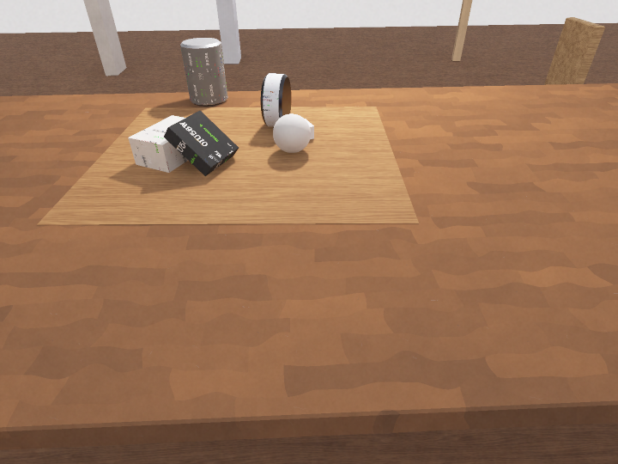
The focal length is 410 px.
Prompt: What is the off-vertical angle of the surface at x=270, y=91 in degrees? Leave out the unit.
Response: 38

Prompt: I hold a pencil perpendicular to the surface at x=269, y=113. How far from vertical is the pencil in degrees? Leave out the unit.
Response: 80

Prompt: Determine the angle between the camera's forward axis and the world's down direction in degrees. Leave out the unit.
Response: 53

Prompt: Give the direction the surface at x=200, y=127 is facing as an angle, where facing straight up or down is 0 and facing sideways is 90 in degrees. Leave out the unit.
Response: 38

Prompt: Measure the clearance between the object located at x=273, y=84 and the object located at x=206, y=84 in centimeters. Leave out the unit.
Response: 12.6

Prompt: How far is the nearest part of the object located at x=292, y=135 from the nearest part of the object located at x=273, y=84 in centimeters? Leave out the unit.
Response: 3.7

